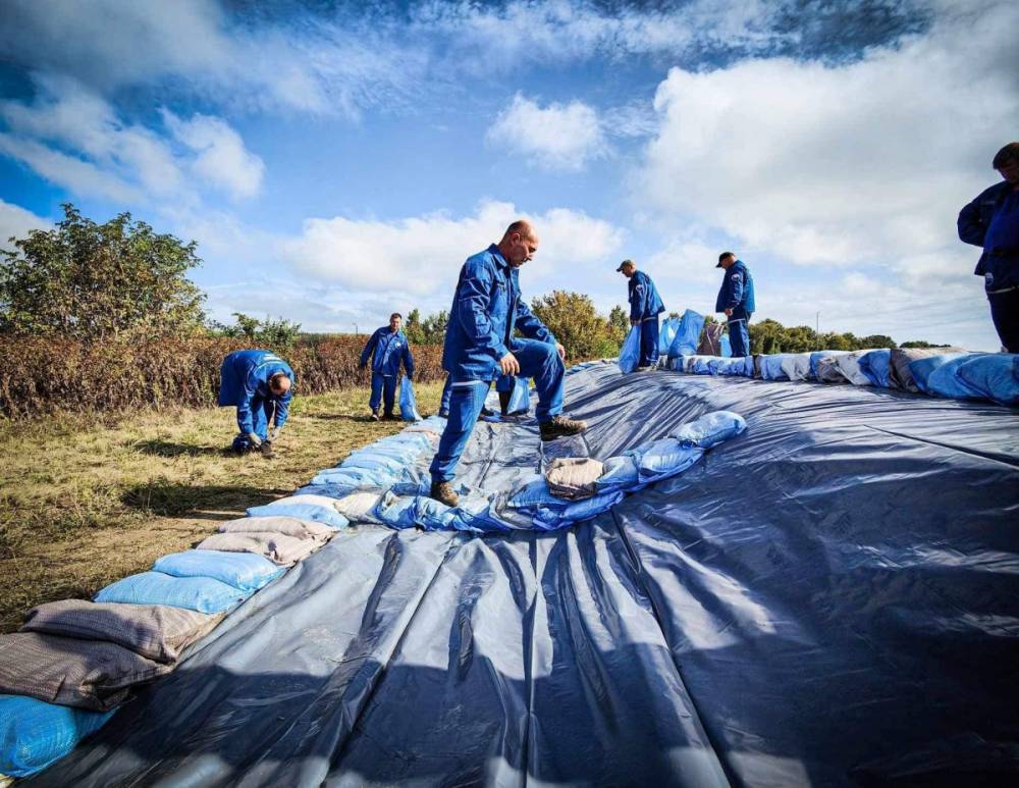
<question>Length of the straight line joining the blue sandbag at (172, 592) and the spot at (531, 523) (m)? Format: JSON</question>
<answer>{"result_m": 1.44}</answer>
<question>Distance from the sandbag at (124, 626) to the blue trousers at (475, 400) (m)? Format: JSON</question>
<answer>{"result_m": 1.69}</answer>
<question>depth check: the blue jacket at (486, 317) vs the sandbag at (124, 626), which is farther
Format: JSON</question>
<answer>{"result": "blue jacket"}</answer>
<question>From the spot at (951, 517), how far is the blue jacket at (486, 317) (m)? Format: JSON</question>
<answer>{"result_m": 2.06}</answer>
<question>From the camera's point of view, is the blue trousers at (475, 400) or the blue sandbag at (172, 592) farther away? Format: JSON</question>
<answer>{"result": "blue trousers"}</answer>
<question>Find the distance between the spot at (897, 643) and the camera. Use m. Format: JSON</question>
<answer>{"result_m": 1.35}</answer>
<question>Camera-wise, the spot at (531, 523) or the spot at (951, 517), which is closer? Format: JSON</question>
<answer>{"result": "spot at (951, 517)"}</answer>
